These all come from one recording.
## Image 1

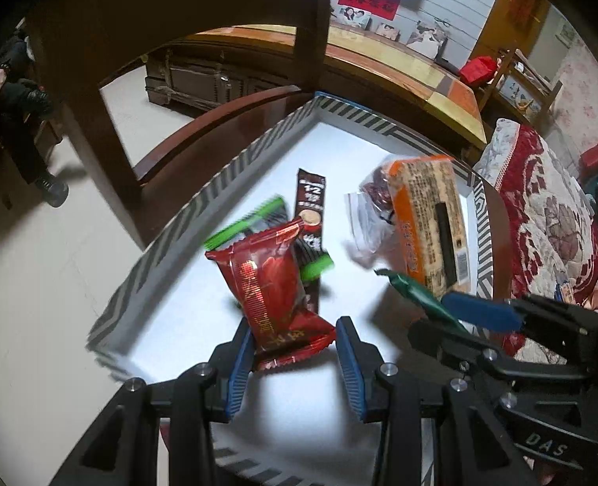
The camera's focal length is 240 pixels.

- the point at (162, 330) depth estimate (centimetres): 12.9
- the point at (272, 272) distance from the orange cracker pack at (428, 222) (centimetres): 10.4
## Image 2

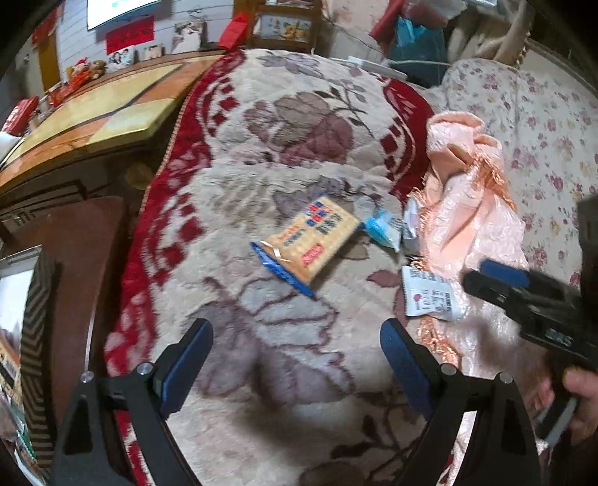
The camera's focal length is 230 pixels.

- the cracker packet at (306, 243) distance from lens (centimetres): 21.3
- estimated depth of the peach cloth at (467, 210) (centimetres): 26.0
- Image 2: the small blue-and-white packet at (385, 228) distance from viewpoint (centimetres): 23.6
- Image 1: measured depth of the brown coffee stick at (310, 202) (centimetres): 19.0
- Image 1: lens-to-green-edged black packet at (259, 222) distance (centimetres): 14.6
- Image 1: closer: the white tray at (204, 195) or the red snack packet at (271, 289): red snack packet
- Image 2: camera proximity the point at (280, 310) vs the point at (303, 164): point at (280, 310)
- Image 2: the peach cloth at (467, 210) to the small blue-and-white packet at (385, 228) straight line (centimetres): 15.8
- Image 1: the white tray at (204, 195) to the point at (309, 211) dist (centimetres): 7.9
